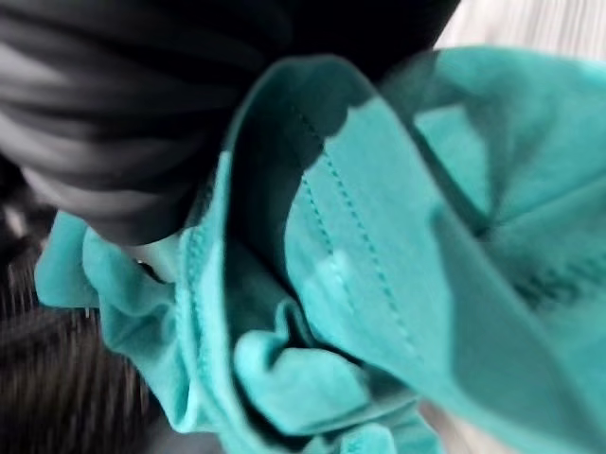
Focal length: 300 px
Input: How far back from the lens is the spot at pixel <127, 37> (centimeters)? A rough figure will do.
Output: 4 cm
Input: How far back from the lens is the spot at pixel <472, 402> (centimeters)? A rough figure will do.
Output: 6 cm
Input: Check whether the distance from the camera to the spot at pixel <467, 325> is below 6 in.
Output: yes
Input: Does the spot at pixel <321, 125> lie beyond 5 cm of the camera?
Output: yes
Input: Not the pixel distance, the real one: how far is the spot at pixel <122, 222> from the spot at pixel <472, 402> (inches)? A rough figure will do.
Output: 3 in
